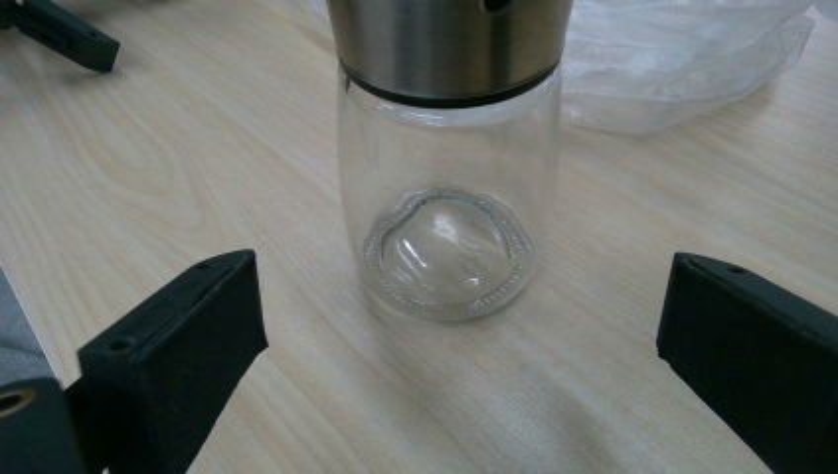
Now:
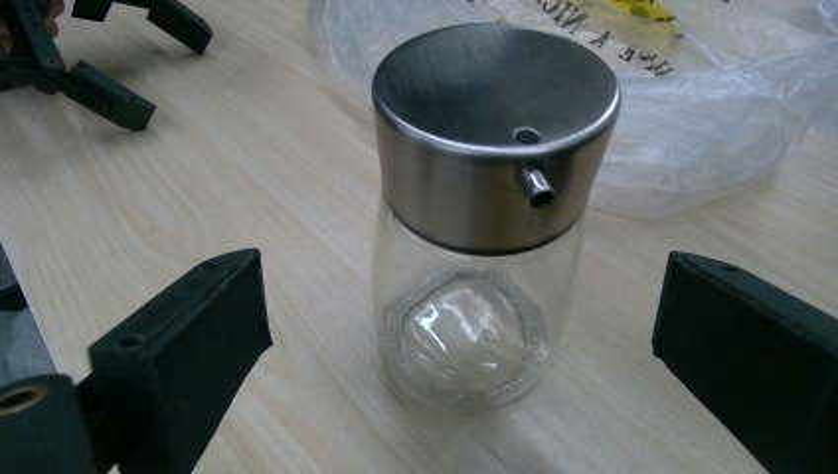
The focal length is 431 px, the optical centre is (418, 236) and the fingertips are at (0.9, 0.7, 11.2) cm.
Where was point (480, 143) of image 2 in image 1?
out of view
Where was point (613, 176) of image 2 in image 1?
[600, 87]
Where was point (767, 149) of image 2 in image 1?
[766, 57]
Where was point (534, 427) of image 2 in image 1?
[518, 337]
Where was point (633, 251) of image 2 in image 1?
[623, 167]
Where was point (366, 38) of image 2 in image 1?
out of view
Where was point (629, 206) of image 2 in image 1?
[619, 123]
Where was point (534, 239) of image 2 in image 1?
[502, 83]
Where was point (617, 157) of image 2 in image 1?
[605, 65]
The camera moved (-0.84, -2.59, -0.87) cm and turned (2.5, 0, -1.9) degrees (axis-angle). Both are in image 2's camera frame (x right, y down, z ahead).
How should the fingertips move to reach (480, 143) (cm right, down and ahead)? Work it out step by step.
Match in image 1: out of view, so can't triangulate
Depth by eye ≈ 7.7 cm
Right of the camera = (x − centre x) × depth / focal length = (480 − 418) × 7.7 / 431 = 1.1 cm
Down from the camera = (y − centre y) × depth / focal length = (143 − 236) × 7.7 / 431 = -1.7 cm
From the fingertips = (right, down, depth) − fingertips = (1.1, -1.7, 7.7) − (0.9, 0.7, 11.2) = (0.2, -2.4, -3.5) cm
Would closing now pinch that exact spot? no
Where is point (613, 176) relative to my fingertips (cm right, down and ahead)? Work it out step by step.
Match in image 1: (600, 87)
Lens distortion: small
Without the rotation = (600, 87) rotated by (-2.5, 0, 1.9) degrees = (602, 114)
Shift in y = 114 − 176 = -62 px
Pixels from centre = 114 − 236 = -122 px
Depth = (focal length × move down − pixels from centre × move ahead) / shift = (431 × (-2.59) − (-122) × (-0.87)) / (-62) = (-1116.29 − 106.14) / (-62) = -1222.43 / (-62) = 19.7 cm
Right of the camera = (x − centre x) × depth / focal length = (613 − 418) × 19.7 / 431 = 8.9 cm
Down from the camera = (y − centre y) × depth / focal length = (176 − 236) × 19.7 / 431 = -2.7 cm
From the fingertips = (right, down, depth) − fingertips = (8.9, -2.7, 19.7) − (0.9, 0.7, 11.2) = (8.0, -3.4, 8.5) cm
Would closing now pinch that exact spot? no
